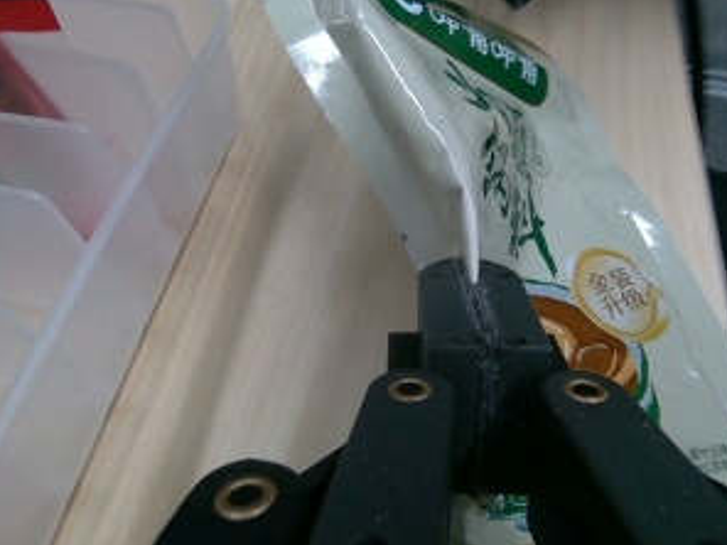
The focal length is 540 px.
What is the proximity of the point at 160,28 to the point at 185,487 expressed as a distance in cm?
14.1

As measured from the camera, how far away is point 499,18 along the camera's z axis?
26.8 cm

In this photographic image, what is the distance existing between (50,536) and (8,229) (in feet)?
0.265

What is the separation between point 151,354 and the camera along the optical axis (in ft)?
0.583

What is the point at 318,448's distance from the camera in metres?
0.158

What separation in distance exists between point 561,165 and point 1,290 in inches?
7.09

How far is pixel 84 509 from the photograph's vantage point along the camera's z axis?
0.154 metres

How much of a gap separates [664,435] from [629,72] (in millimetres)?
234

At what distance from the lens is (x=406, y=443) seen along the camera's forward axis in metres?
0.061

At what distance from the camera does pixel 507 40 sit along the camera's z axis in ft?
0.537

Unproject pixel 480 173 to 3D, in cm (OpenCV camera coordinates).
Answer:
(2.7, -2.3, 11.9)

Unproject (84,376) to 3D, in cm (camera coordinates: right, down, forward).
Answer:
(-7.0, 2.7, 14.3)

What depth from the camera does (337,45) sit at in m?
0.119

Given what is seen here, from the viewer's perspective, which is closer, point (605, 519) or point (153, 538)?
point (605, 519)

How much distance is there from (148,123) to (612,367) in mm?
151

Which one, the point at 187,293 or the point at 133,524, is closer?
the point at 133,524

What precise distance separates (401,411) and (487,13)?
261mm

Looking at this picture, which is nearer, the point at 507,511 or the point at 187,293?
the point at 507,511

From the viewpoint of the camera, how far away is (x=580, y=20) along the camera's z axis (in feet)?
0.869

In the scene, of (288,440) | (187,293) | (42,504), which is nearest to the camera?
(42,504)

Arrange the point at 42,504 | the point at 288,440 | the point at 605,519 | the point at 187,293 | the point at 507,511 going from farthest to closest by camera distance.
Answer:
the point at 187,293
the point at 288,440
the point at 42,504
the point at 507,511
the point at 605,519

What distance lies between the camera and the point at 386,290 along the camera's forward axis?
18.5cm

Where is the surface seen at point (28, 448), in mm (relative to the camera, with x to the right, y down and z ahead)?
(-73, 39, 124)
